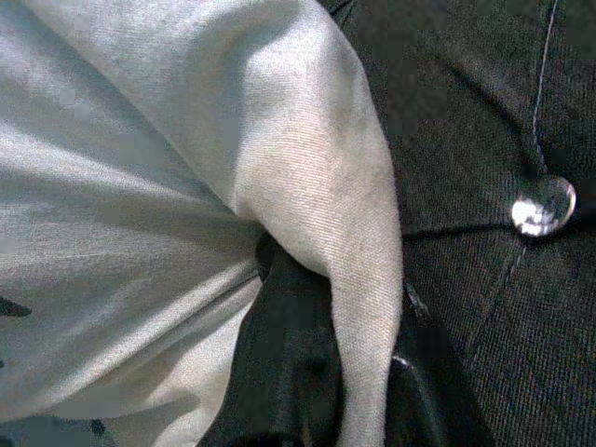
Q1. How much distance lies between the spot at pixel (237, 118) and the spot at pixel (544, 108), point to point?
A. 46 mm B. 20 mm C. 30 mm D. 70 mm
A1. D. 70 mm

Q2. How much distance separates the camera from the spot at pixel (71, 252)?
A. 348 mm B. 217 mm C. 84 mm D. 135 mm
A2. C. 84 mm

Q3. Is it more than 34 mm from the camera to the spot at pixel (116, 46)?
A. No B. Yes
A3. B. Yes

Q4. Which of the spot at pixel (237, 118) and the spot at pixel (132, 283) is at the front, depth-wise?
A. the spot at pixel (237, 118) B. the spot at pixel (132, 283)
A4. A. the spot at pixel (237, 118)

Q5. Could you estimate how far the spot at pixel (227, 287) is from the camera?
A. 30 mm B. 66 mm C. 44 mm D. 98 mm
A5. D. 98 mm

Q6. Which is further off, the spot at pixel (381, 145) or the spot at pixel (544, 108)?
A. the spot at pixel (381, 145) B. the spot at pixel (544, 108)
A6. B. the spot at pixel (544, 108)

